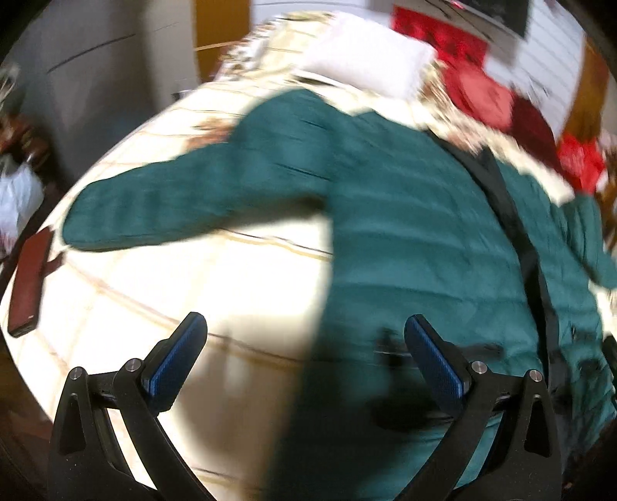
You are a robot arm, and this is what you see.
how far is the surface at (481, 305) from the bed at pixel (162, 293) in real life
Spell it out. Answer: Twenty-six centimetres
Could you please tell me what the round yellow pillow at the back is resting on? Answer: The pillow at the back is actually white and rectangular rather than round and yellow, and it is resting on the bed.
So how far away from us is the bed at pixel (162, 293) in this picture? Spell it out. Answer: Seventeen centimetres
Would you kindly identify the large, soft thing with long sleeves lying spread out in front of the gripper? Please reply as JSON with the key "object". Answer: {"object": "jacket"}
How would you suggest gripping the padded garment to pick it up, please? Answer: Gently pinch a fold of the fabric.
